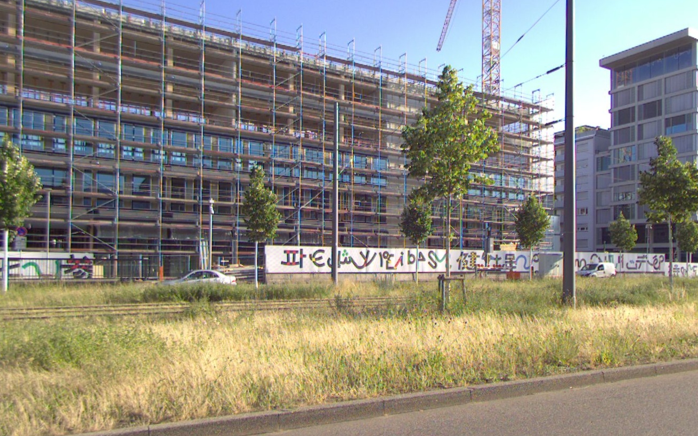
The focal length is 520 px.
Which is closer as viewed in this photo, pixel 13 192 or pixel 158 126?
pixel 13 192

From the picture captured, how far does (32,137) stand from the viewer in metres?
39.4

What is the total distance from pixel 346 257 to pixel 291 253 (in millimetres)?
4931

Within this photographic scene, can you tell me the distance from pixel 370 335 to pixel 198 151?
41.6 metres

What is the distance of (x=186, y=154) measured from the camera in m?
44.9

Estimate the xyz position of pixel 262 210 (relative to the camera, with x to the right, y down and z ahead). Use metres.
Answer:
(-4.20, -0.32, 26.05)

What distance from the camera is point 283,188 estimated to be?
1853 inches

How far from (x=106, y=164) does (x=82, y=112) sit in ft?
14.9

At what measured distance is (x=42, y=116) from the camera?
1571 inches

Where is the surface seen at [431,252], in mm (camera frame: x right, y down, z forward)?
(7689, 3101, 48509)

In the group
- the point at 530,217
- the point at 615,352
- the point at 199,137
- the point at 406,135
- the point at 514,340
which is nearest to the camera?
the point at 615,352

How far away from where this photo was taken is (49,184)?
38.4 m

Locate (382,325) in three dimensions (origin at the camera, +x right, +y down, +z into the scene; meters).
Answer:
(0.63, 1.91, 9.55)

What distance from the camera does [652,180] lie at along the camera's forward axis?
17.8 m

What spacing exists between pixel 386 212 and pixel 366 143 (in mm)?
7435

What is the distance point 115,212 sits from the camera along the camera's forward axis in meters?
42.1

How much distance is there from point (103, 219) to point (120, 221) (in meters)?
1.16

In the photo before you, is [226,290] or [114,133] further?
[114,133]

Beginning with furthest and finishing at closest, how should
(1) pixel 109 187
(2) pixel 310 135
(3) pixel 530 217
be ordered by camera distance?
(2) pixel 310 135
(1) pixel 109 187
(3) pixel 530 217

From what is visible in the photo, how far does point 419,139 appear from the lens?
13.5 m

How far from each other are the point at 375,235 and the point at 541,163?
2661 centimetres

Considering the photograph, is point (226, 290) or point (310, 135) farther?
point (310, 135)

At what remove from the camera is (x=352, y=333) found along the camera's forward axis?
8.76m
